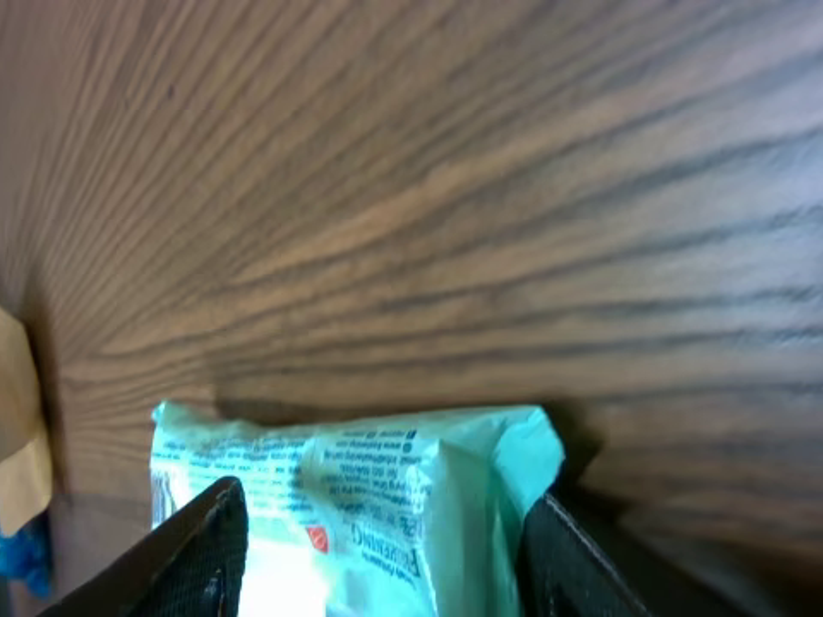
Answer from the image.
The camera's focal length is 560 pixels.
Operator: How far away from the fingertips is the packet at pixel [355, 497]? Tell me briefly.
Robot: The separation between the fingertips and the packet at pixel [355, 497] measures 0.3 inches.
